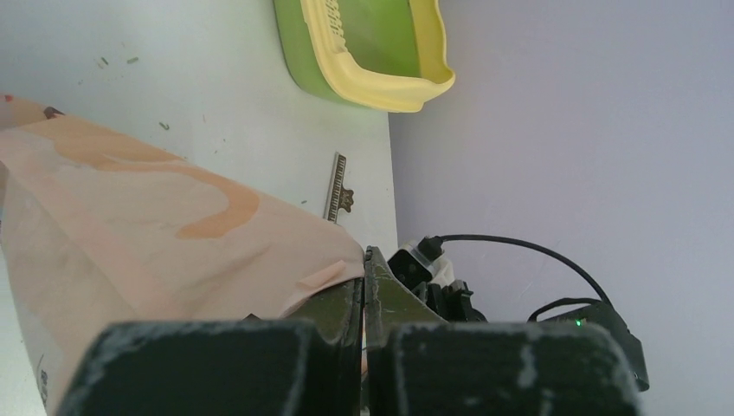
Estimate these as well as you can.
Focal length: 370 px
The spot at pixel <201, 107> is how far from the camera? In centimeters, please.
40.3
camera to the spot at pixel <383, 243> distance pls
In centimeters, please.
73.2
Tell me the distance from the viewpoint to the spot at pixel <578, 126>. In centimeters, please.
68.0
Which is closest to the camera between the spot at pixel <684, 200> and the spot at pixel <395, 32>?
spot at pixel <684, 200>
Distance of the spot at pixel <629, 340> from the lens? In centimeters, please.
27.3
How far is the spot at pixel <605, 100> from where the picture was taken? In centimeters, please.
66.0
